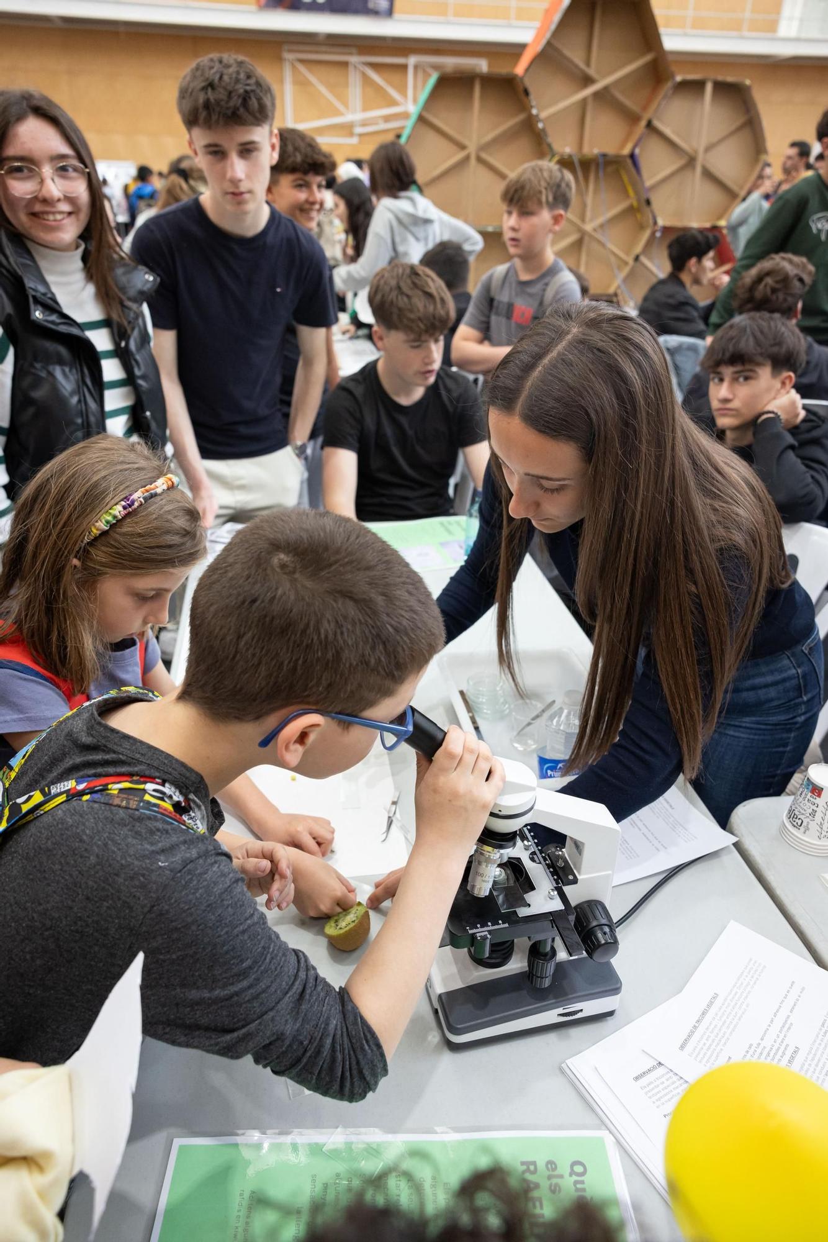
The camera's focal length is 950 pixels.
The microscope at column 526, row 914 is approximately 0.15 m in width.
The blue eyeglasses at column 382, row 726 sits 0.83 m from the camera.
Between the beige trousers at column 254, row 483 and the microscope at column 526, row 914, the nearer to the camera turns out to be the microscope.
